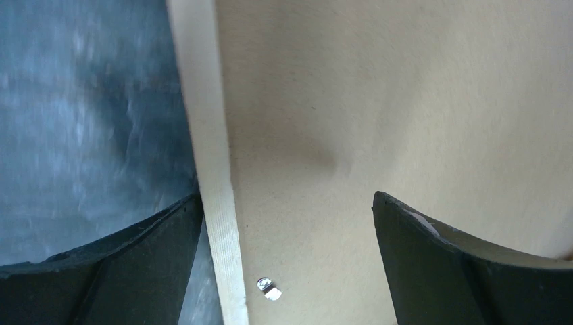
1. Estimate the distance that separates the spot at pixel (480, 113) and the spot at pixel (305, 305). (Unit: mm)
180 mm
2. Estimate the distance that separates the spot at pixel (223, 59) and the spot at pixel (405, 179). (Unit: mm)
132 mm
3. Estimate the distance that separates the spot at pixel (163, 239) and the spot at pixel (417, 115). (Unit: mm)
147 mm
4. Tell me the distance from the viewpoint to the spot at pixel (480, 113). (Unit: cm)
18.8 cm
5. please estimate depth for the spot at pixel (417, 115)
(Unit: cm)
16.9 cm
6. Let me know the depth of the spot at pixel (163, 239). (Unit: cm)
10.2 cm
